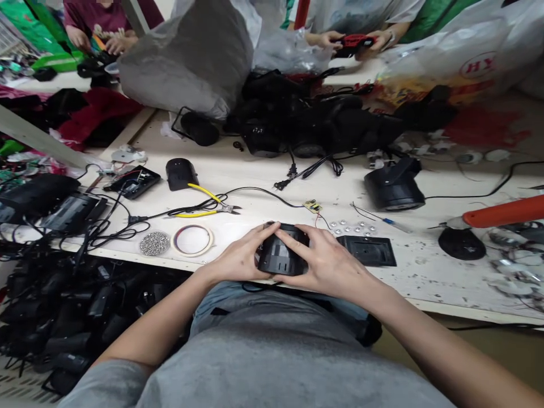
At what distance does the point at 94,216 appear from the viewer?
1.065ft

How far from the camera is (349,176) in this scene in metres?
0.49

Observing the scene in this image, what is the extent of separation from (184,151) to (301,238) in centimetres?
44.6

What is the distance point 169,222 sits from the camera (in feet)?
1.19

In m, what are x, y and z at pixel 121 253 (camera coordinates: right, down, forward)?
(-0.320, 0.142, 0.316)

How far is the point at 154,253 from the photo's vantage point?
1.072 ft

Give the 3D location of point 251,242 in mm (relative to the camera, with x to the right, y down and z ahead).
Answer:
(-36, 87, 301)

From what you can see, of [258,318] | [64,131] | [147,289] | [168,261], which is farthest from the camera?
[147,289]

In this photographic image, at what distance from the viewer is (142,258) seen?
1.044ft

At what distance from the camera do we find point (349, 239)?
37.2cm

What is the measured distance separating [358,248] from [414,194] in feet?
0.55

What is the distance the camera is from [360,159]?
1.695 ft

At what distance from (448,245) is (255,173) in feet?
1.44

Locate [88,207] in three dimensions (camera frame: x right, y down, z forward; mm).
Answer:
(-408, 11, 316)

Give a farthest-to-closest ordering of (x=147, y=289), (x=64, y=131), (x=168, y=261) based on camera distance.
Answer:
(x=147, y=289) → (x=64, y=131) → (x=168, y=261)

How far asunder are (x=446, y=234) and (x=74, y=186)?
0.82 meters

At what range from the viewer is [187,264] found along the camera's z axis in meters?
0.33

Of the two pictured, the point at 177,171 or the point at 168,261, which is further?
the point at 177,171

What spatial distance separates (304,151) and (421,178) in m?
0.28

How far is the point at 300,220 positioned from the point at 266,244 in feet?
0.39

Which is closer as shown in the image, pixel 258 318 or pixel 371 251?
pixel 258 318

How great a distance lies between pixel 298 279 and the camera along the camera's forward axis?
285 millimetres
